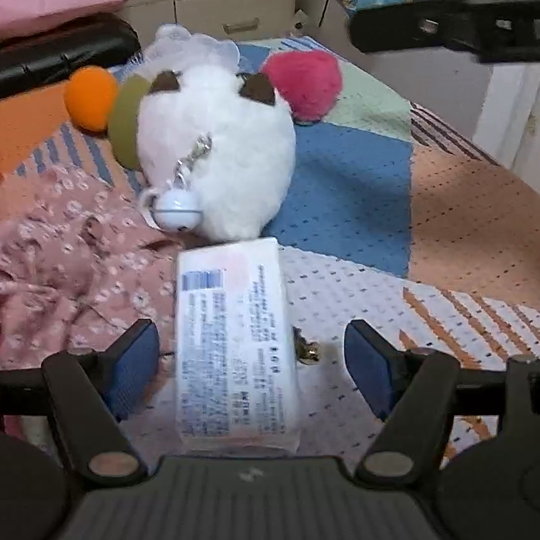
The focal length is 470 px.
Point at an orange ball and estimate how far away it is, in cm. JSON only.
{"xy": [90, 98], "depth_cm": 29.2}
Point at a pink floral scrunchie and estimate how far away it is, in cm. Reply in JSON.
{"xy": [67, 264], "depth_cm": 17.5}
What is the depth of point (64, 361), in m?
0.100
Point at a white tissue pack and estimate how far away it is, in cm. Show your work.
Location: (237, 341)
Edge pixels: (175, 347), (293, 344)
Size in the image = √((293 - 175)² + (347 - 344)²) = 118 px
True size ≈ 4.2 cm
Distance = focal length × true size / size in the image = 470 × 4.2 / 118 = 16.7 cm
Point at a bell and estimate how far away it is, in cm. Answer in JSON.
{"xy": [178, 211], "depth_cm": 18.4}
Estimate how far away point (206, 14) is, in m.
1.080
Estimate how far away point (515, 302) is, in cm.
19.9
